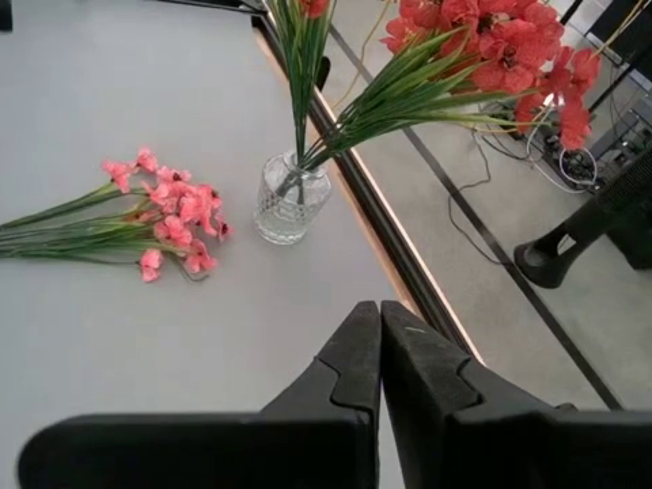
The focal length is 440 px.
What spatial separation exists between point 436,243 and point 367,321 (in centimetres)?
203.5

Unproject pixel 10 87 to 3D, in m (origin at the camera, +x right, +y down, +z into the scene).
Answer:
(-0.359, -0.178, 0.505)

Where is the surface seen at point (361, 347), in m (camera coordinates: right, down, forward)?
(0.006, 0.018, 0.077)

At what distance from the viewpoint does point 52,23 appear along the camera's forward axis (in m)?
0.602

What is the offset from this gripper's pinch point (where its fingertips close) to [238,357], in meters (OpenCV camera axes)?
(-0.093, 0.084, 0.291)

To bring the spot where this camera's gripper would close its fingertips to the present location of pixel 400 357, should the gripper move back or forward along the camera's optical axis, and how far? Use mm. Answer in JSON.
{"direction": "back", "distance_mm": 27}

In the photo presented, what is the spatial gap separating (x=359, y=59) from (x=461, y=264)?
159.6 centimetres

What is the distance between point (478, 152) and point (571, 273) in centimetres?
94.4

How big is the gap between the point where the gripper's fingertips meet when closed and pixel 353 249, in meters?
0.433

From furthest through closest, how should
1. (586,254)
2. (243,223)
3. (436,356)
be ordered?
1. (586,254)
2. (243,223)
3. (436,356)

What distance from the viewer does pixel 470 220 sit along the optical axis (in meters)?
2.267

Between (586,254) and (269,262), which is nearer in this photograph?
(269,262)

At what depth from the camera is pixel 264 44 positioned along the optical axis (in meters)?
0.770

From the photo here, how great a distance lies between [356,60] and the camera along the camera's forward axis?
282.0 centimetres

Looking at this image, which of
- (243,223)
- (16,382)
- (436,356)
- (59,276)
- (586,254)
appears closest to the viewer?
(436,356)

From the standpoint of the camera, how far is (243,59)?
719mm

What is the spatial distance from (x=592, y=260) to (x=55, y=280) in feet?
8.897

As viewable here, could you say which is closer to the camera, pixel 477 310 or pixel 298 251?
pixel 298 251

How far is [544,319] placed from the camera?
77.94 inches

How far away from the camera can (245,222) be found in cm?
50.3

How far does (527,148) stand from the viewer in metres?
3.039

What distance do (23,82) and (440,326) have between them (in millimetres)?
563

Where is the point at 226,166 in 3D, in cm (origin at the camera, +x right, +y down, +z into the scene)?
(-12.3, -9.7, 54.9)

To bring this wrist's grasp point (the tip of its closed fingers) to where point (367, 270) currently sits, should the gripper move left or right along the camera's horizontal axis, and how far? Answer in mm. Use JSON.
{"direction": "right", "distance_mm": 36}

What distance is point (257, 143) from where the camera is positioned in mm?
598

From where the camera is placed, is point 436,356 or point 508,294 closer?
point 436,356

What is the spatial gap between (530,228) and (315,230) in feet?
7.248
